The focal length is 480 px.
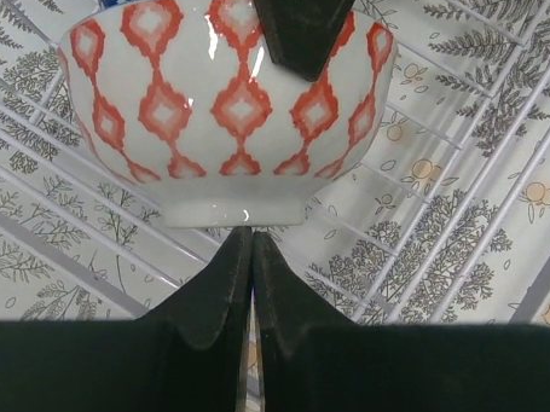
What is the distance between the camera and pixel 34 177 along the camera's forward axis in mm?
263

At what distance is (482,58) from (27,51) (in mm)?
251

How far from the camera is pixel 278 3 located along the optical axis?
10.9 cm

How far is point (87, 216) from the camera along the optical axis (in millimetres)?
264

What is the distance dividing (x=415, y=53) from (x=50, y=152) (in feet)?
0.684

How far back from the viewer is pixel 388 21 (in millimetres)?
250

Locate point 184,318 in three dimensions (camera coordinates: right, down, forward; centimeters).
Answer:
(-1.5, 1.9, 8.0)

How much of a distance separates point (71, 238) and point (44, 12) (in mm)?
129

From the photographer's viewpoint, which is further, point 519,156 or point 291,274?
point 519,156

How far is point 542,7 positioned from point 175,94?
221mm

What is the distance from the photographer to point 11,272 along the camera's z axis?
0.878ft

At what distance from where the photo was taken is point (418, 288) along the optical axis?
259mm

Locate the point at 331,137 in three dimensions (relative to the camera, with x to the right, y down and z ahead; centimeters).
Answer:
(1.6, -2.0, 13.4)

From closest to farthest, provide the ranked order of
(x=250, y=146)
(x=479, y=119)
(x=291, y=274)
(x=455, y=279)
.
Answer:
(x=291, y=274), (x=250, y=146), (x=479, y=119), (x=455, y=279)

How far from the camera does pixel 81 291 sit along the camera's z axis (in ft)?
0.875

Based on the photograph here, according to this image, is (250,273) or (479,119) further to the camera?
(479,119)

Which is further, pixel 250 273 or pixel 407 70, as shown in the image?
pixel 407 70

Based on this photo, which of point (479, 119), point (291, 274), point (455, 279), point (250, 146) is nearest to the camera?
point (291, 274)

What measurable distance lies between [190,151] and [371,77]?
5.6 cm

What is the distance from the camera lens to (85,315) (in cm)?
26.8

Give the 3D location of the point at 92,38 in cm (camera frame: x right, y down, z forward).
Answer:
(-4.9, -4.5, 12.3)

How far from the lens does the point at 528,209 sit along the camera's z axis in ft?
0.834

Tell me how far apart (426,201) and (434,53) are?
0.078m
